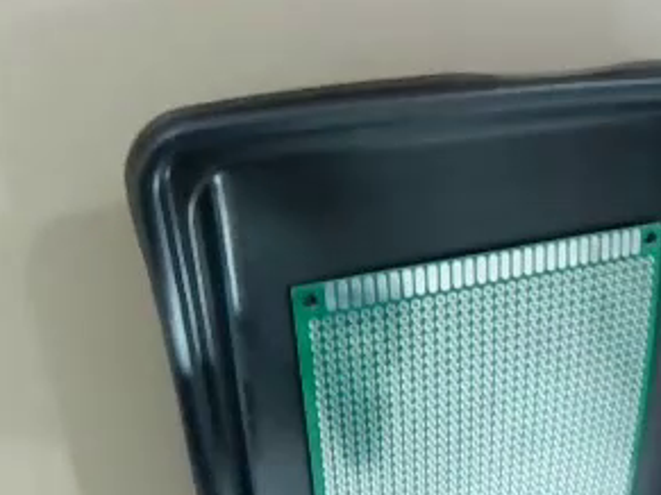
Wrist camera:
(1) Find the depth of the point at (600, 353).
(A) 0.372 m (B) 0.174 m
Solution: (B)
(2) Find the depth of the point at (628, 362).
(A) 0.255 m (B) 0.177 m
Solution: (B)
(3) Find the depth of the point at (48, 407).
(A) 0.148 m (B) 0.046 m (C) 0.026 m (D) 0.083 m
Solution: (A)
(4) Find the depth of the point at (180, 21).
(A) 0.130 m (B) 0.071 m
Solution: (A)
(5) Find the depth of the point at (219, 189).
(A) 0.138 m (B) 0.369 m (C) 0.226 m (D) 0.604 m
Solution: (A)
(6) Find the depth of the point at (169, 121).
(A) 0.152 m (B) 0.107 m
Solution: (B)
